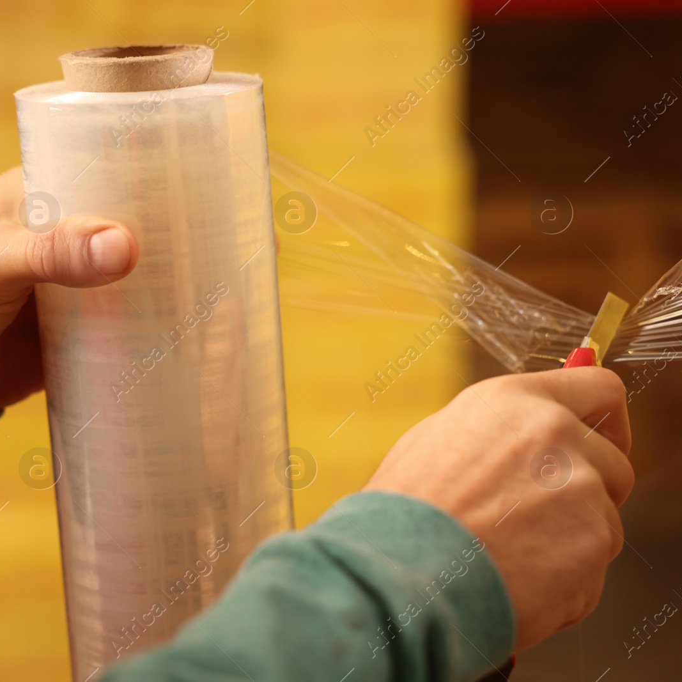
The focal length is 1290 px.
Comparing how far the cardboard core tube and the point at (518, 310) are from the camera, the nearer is the cardboard core tube.
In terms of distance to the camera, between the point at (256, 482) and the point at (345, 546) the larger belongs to the point at (256, 482).
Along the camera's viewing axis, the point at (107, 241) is 48 centimeters out.
